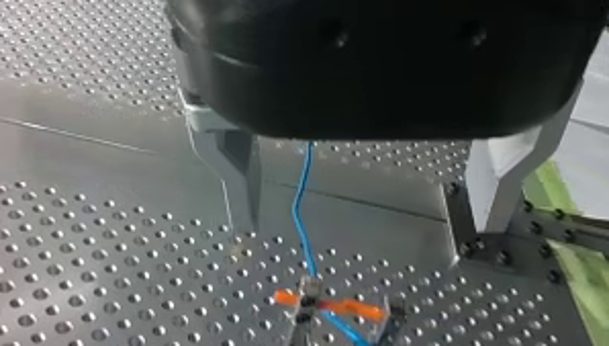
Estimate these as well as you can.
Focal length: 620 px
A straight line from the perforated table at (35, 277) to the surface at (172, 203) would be 110 mm long.
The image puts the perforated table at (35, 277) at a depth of 373 mm.
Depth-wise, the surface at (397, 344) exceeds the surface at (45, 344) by 55 mm.
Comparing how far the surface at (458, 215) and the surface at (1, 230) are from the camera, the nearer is the surface at (1, 230).
